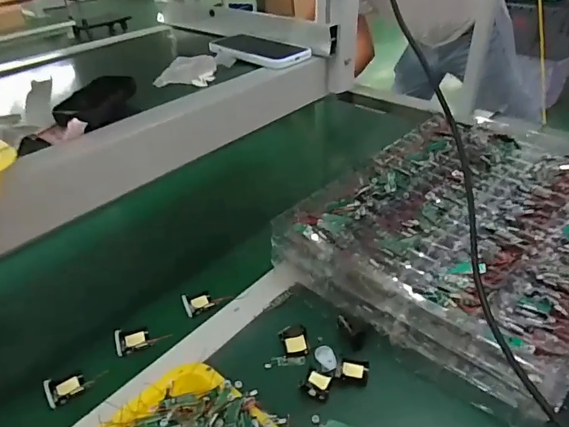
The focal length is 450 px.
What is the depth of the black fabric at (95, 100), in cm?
49.2
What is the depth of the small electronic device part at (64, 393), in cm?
55.7
